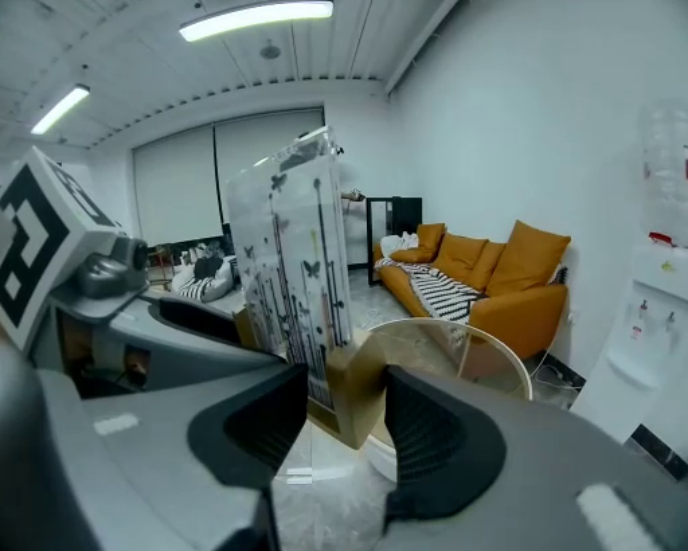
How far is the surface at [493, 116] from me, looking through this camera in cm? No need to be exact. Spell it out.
ninety-three centimetres
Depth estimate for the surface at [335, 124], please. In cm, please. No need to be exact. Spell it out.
two hundred thirty-six centimetres
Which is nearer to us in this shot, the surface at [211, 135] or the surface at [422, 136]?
the surface at [422, 136]
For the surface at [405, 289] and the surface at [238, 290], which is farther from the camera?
the surface at [238, 290]
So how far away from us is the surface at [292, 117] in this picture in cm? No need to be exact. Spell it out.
two hundred forty centimetres
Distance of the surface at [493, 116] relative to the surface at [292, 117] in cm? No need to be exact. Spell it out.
two hundred fifty-nine centimetres
